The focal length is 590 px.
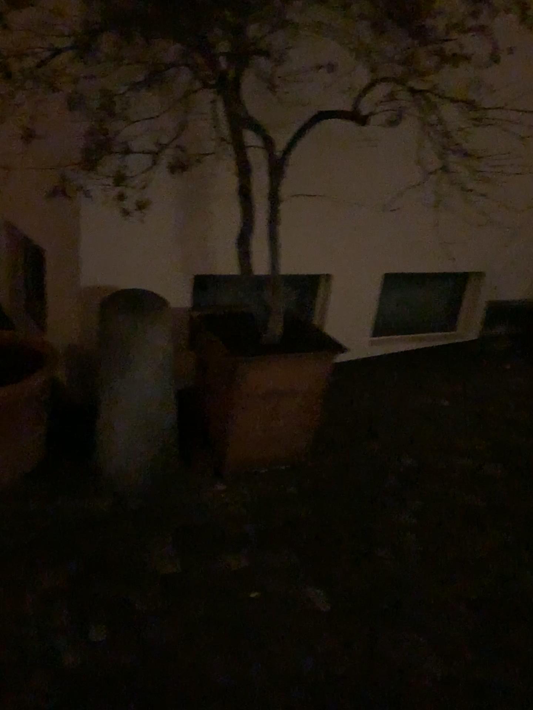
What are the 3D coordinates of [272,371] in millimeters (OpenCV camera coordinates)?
(25, 93, 2238)

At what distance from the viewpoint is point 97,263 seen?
97.4 inches

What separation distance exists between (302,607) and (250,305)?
1388mm

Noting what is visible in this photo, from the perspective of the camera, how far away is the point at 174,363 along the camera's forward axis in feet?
7.37

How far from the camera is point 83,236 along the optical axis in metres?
2.42

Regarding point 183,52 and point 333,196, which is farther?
point 333,196

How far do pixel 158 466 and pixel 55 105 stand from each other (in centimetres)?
135

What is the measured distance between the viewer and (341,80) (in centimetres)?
200

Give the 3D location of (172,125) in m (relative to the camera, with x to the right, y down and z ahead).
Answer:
(-0.32, -0.77, 2.03)

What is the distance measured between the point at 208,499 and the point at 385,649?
899mm

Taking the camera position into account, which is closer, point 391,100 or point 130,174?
point 130,174

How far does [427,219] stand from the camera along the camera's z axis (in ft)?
10.3

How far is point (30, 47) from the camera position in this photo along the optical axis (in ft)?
5.68

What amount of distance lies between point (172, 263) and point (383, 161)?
113cm

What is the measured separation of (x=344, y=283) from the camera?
3082mm

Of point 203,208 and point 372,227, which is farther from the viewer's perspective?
point 372,227

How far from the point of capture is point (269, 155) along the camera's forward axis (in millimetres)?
2102

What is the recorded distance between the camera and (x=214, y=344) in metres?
2.36

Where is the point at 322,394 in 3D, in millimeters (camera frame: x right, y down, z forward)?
(279, 230, 2906)

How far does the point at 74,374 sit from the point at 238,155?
1239 millimetres

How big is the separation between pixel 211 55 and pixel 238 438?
1352 millimetres

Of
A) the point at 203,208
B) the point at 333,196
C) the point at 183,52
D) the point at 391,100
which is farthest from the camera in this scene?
the point at 333,196

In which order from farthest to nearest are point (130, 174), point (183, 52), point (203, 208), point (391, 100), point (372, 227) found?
point (372, 227) > point (203, 208) > point (391, 100) > point (183, 52) > point (130, 174)
